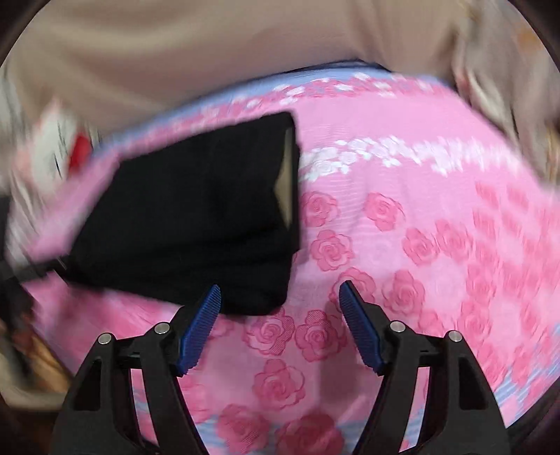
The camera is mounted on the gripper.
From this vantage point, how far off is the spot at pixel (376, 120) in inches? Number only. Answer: 9
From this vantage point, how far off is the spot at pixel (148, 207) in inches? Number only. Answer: 6
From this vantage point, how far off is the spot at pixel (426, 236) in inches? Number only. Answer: 5
